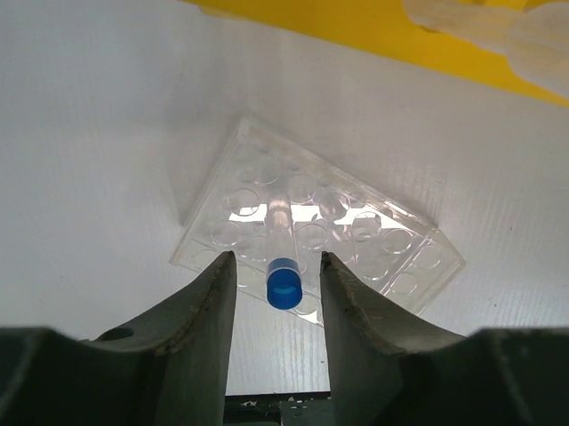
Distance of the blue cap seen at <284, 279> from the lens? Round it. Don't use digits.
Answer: Sixteen centimetres
